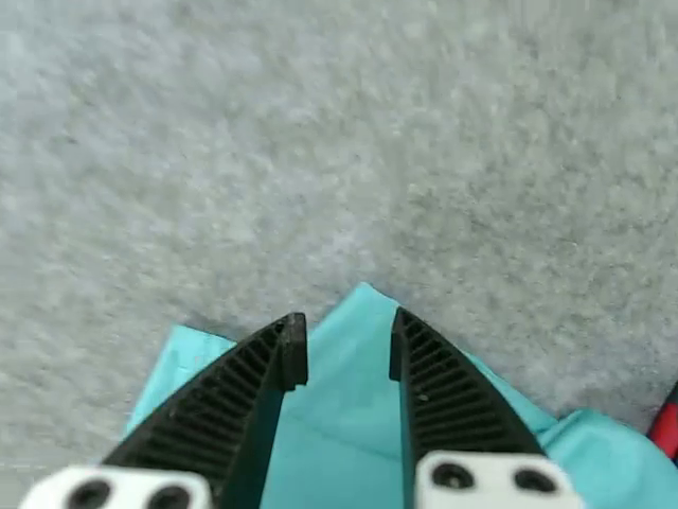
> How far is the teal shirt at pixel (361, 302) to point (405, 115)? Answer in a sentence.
The distance is about 7.1 centimetres.
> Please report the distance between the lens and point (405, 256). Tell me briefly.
Around 18.6 centimetres.
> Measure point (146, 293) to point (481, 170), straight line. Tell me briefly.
Best guess: 13.1 centimetres.
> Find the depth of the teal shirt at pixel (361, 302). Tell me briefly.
Around 18.4 centimetres.
